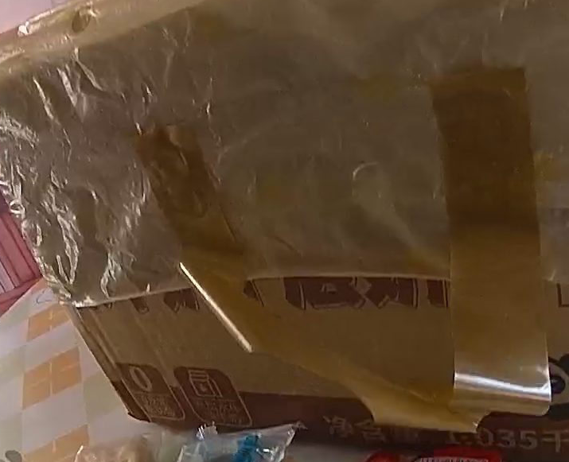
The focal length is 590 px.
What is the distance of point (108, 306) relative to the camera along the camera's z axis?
28.5 cm

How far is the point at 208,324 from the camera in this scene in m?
0.260

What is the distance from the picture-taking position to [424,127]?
0.170 m

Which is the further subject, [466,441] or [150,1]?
[466,441]

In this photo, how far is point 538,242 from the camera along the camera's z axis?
0.171 meters

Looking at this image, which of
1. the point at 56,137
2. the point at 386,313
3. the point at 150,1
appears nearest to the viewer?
the point at 150,1

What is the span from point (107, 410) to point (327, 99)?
27.9 centimetres

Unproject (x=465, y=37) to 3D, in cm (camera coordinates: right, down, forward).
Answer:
(4.7, -5.4, 15.1)

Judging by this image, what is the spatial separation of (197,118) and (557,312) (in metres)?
0.138

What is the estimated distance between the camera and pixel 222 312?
0.238m

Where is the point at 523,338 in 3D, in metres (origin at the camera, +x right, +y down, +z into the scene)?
(0.066, 0.028, 0.153)

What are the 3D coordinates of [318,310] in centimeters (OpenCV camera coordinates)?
(1.3, 3.1, 22.7)

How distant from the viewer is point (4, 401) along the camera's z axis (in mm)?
425

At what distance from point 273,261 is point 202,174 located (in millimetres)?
42

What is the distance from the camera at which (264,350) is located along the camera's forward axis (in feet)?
0.809

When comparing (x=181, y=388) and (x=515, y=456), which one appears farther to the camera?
(x=181, y=388)

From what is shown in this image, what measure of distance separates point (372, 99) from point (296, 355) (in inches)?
4.56

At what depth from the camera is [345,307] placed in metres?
0.221

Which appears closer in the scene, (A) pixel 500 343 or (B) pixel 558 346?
(A) pixel 500 343

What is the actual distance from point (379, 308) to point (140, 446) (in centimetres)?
16.4

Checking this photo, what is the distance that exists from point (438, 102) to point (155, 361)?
198 mm

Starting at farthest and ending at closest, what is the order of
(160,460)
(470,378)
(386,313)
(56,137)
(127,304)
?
1. (160,460)
2. (127,304)
3. (56,137)
4. (386,313)
5. (470,378)

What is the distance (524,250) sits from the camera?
0.174 metres
